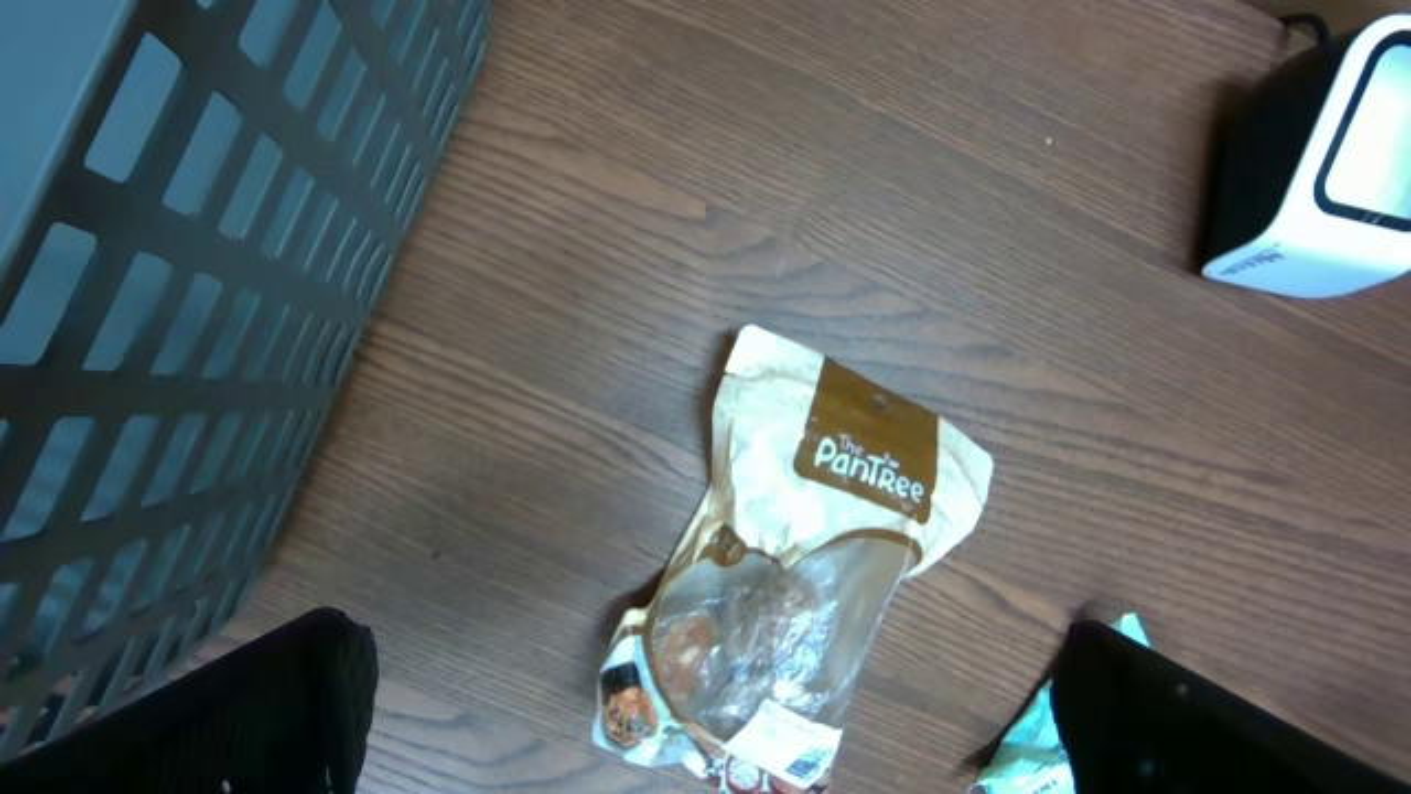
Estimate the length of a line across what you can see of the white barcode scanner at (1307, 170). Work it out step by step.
True size ≈ 13.0 cm
Edges: (1307, 51), (1307, 296)
Size in the image = 296 - 51 = 245 px
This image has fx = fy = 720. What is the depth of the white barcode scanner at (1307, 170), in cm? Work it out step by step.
Depth = focal length · true size / size in the image = 720 · 13.0 / 245 = 38.2 cm
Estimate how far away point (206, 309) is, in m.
0.19
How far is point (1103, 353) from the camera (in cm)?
40.5
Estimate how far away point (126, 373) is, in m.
0.16
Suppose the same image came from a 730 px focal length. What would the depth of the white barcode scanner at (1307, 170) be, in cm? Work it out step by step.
Depth = focal length · true size / size in the image = 730 · 13.0 / 245 = 38.7 cm
